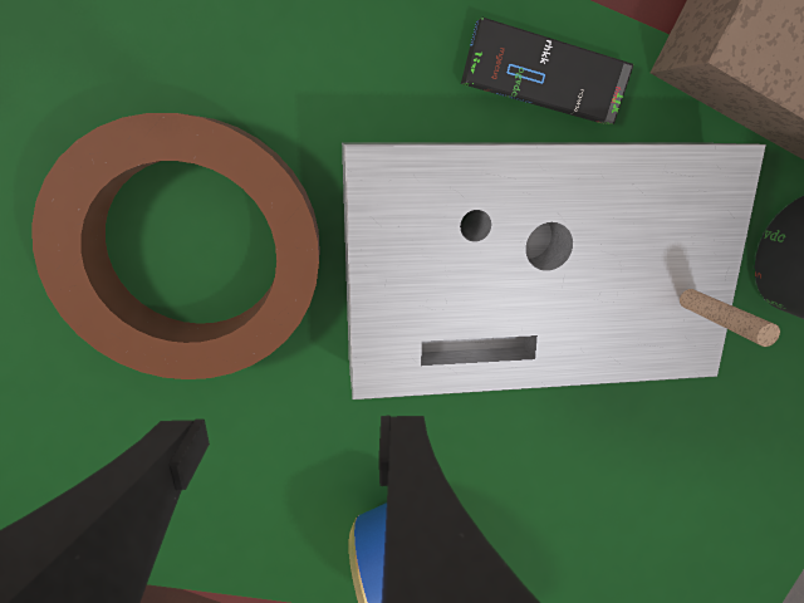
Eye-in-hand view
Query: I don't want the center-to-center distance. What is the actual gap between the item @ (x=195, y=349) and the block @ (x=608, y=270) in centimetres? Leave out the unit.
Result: 1.2
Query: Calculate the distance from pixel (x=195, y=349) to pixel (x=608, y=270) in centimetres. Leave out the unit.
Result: 18.2
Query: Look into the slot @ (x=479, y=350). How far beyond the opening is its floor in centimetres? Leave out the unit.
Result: 1.4
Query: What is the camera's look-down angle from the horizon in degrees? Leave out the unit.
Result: 70
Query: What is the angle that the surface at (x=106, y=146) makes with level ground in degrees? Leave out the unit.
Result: 0
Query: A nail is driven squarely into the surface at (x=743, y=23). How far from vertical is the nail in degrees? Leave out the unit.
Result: 0
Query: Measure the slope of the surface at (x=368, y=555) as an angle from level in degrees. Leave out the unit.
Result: 74
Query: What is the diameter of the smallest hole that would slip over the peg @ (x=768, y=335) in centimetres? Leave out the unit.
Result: 0.9
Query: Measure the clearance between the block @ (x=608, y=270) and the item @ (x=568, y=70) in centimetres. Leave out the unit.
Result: 0.8
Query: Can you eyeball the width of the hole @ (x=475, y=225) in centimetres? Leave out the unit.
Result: 1.3
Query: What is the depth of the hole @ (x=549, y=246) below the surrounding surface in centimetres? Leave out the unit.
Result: 2.2
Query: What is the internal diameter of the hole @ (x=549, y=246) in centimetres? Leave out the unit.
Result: 2.1
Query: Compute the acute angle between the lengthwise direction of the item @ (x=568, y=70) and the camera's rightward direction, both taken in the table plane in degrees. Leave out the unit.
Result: 14
